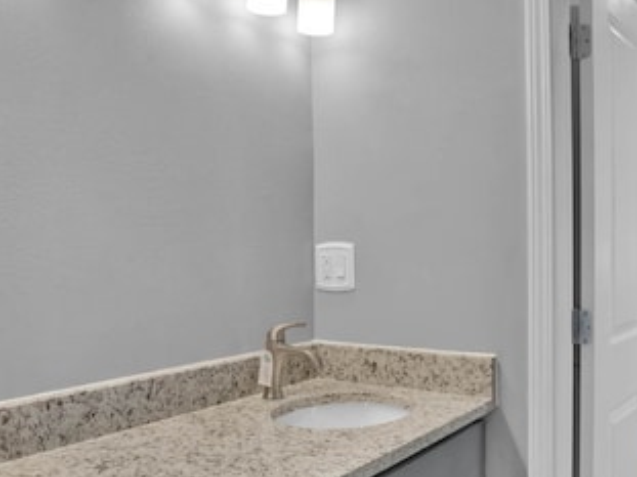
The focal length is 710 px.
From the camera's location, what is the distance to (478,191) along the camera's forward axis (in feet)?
5.72

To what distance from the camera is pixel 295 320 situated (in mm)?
1951

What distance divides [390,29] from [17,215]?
107 cm

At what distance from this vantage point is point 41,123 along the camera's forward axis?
1325mm

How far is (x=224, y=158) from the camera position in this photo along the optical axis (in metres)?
1.74

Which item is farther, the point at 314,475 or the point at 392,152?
the point at 392,152

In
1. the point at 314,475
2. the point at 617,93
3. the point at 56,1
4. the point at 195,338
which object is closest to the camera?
the point at 314,475

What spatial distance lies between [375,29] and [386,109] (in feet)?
0.72

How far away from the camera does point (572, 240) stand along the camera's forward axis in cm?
174

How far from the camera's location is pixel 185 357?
63.8 inches

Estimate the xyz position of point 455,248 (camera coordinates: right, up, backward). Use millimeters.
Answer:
(346, -26, -1779)

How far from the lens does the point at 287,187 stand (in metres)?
1.94

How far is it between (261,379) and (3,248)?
0.69 m

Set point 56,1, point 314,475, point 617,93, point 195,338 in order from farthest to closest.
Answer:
1. point 617,93
2. point 195,338
3. point 56,1
4. point 314,475

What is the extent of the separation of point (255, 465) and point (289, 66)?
1.13m

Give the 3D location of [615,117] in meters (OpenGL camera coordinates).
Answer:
(0.81, 0.33, -1.92)

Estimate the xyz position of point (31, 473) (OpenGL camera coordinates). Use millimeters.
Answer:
(-477, -392, -1186)

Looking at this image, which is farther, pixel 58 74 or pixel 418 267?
pixel 418 267

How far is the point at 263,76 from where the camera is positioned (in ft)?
6.10

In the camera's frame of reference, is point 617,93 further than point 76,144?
Yes

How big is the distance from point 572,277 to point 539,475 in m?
0.48

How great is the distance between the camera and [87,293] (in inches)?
55.3

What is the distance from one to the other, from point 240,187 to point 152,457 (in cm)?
74
